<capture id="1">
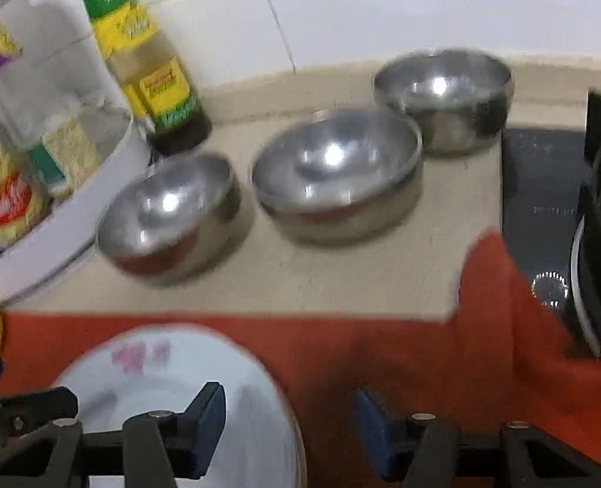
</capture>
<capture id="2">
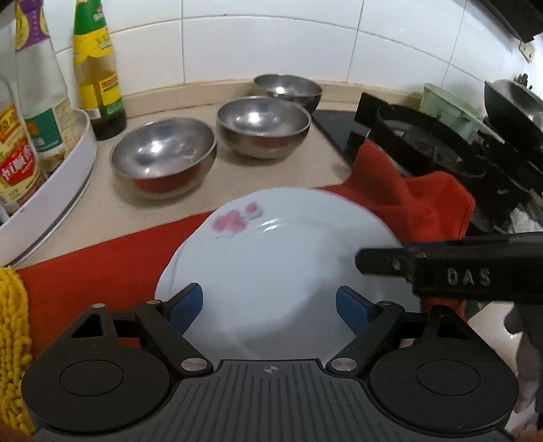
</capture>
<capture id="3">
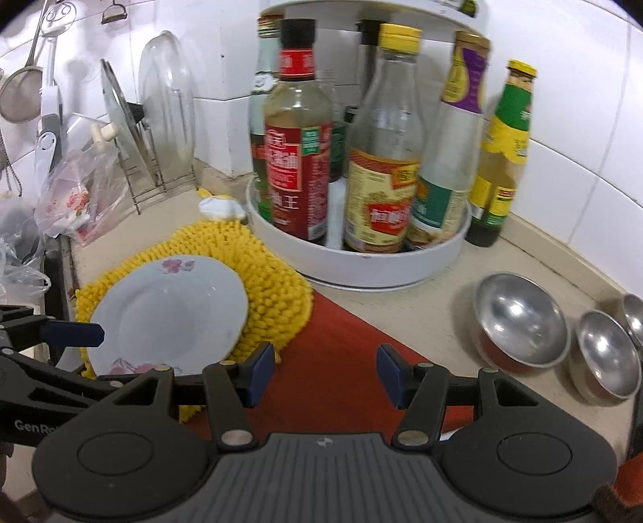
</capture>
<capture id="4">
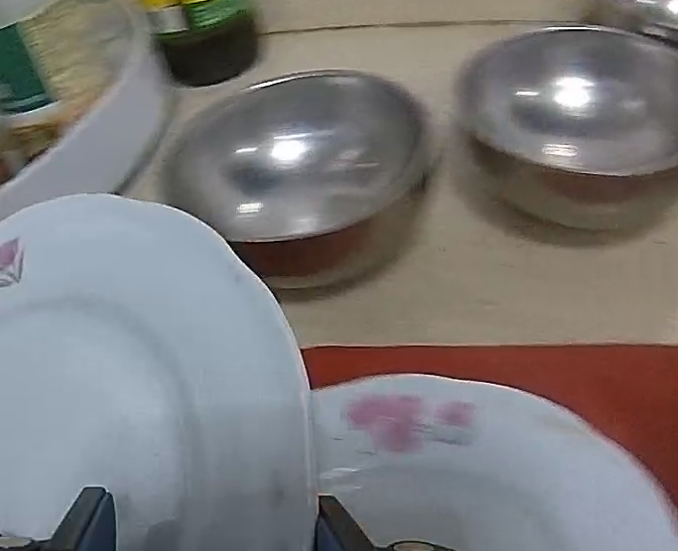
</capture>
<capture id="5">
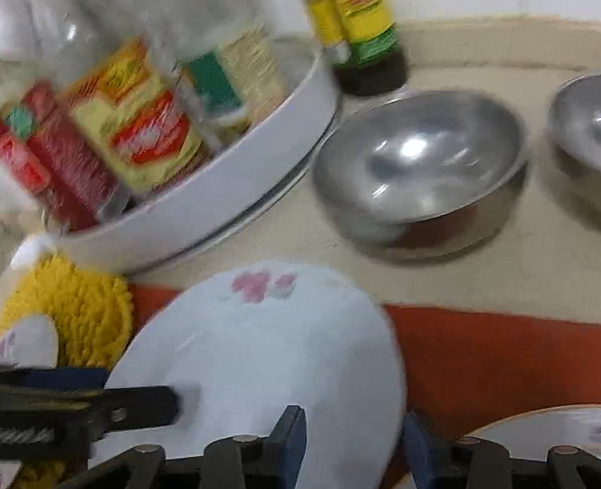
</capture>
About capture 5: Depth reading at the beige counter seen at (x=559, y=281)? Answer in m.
0.193 metres
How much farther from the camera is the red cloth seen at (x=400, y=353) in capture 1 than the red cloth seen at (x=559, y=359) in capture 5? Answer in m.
0.050 metres
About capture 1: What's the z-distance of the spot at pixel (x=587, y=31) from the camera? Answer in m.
0.298 metres
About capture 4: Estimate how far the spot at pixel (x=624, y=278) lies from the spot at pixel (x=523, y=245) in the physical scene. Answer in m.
0.047 metres
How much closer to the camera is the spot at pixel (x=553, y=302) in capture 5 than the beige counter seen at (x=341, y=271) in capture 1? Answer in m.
0.089 metres
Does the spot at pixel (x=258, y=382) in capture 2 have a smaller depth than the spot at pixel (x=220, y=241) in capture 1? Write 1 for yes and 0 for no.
1
